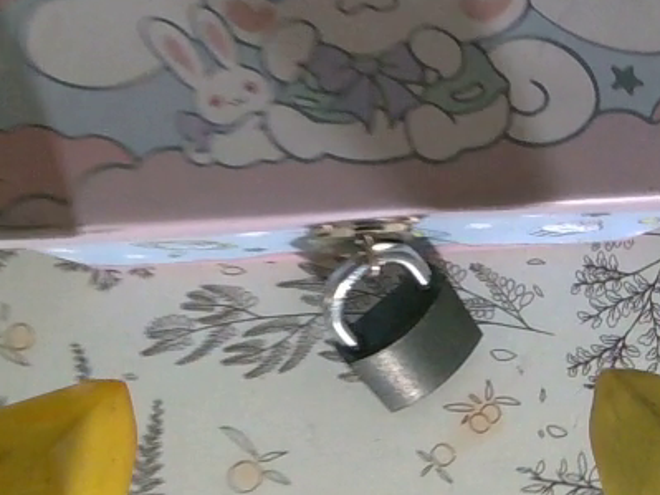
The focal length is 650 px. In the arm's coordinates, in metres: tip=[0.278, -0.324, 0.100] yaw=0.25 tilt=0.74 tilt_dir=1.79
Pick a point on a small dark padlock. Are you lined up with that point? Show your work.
Small dark padlock: pixel (419, 335)
Going straight down, the gripper lands at: (351, 385)
Offset right in the picture ≈ 0.016 m
Offset up in the picture ≈ 0.013 m
Picture right, in the arm's axes = (cos(yaw), sin(yaw)) = (cos(0.25), sin(0.25)) = (0.969, 0.247)
Picture up, in the arm's axes = (-sin(yaw), cos(yaw)) = (-0.247, 0.969)
Move = offset right · picture right + offset up · picture up = 0.016 · (0.969, 0.247) + 0.013 · (-0.247, 0.969) = (0.012, 0.017) m
Target = tip + move = (0.278, -0.324) + (0.012, 0.017) = (0.290, -0.307) m
Distance to move = √(0.012² + 0.017²) = 0.021 m
Lined up (within 0.02 m)? 0.021 ≥ 0.02, so no
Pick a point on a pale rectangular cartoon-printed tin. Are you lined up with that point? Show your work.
Pale rectangular cartoon-printed tin: pixel (232, 12)
Going straight down, the gripper lands at: (351, 385)
Offset right in the picture ≈ -0.022 m
Offset up in the picture ≈ 0.070 m
Picture right, in the arm's axes = (cos(yaw), sin(yaw)) = (cos(0.25), sin(0.25)) = (0.969, 0.247)
Picture up, in the arm's axes = (-sin(yaw), cos(yaw)) = (-0.247, 0.969)
Move = offset right · picture right + offset up · picture up = -0.022 · (0.969, 0.247) + 0.070 · (-0.247, 0.969) = (-0.039, 0.062) m
Target = tip + move = (0.278, -0.324) + (-0.039, 0.062) = (0.239, -0.262) m
Distance to move = √((-0.039)² + 0.062²) = 0.073 m
Lined up (within 0.02 m)? 0.073 ≥ 0.02, so no
